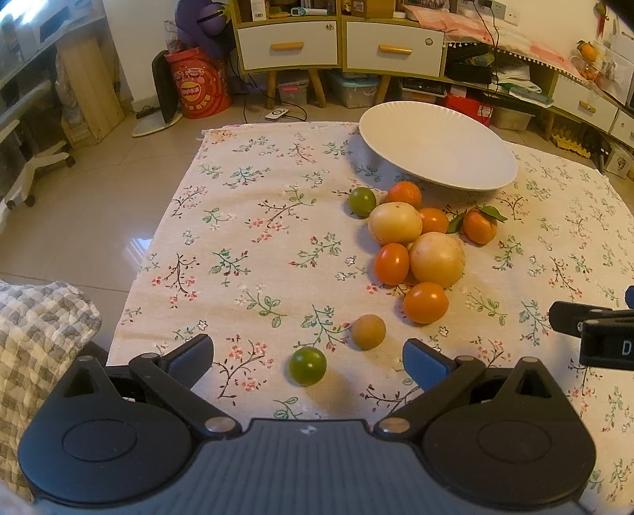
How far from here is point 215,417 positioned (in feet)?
0.207

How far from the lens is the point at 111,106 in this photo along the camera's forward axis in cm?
122.4

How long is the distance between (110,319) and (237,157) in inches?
22.38

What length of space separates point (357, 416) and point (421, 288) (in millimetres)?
109

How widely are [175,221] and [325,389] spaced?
0.783ft

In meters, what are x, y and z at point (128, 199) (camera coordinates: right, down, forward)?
(-0.641, -0.256, 0.897)

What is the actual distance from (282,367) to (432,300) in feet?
0.411

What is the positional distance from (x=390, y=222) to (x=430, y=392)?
19.1 centimetres

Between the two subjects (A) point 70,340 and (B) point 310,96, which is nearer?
(A) point 70,340

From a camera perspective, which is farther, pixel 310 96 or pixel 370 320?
pixel 310 96

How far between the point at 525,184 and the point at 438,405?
1.325 feet

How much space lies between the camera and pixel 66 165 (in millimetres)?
1134

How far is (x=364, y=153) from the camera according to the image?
357 mm

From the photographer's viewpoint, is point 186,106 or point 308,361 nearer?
point 308,361

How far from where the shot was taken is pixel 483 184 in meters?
0.280

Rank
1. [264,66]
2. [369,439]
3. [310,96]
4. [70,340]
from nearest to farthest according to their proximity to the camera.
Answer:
[369,439] < [70,340] < [264,66] < [310,96]

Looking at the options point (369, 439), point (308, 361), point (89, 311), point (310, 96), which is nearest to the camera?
point (369, 439)

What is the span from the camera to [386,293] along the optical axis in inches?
9.69

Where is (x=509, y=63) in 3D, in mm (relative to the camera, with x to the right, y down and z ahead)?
(829, -850, 765)

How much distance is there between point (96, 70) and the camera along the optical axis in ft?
3.334

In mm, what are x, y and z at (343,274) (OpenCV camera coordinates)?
(31, 3, 259)

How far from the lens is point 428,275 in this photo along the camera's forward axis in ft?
0.754

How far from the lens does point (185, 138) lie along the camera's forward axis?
1.079m
